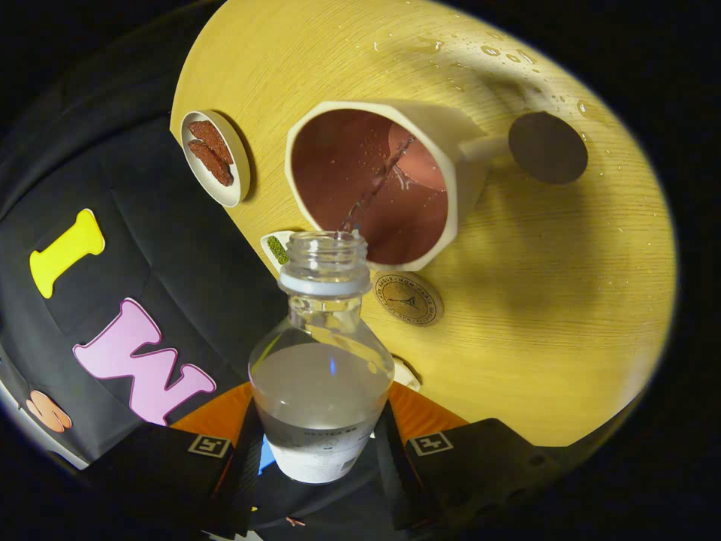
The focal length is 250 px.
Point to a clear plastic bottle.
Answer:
[323, 376]

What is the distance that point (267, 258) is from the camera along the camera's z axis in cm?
47.3

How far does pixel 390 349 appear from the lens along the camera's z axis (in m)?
0.405

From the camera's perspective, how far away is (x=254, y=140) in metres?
0.262

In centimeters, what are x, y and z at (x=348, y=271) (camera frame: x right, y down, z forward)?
(-0.4, 0.0, 8.7)

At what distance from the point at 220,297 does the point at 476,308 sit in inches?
22.58

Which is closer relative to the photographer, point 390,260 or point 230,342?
point 390,260

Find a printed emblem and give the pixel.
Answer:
(408, 299)

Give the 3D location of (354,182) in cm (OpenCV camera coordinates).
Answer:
(-0.2, -6.4, 14.8)

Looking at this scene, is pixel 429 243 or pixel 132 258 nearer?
pixel 429 243

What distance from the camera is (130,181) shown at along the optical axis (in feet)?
1.368

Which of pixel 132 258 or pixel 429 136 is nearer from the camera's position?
pixel 429 136

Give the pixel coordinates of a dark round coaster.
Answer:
(547, 148)

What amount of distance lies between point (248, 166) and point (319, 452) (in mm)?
374

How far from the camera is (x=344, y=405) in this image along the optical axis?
0.079m

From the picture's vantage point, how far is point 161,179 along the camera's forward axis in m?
0.478

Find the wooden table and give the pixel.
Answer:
(571, 301)

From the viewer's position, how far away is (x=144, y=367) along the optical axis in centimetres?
39.9

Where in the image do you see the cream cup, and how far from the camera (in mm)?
[380, 183], 162 mm

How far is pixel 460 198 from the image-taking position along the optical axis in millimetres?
76

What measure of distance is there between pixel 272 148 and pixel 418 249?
25.4 cm

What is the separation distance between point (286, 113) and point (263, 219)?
239 millimetres
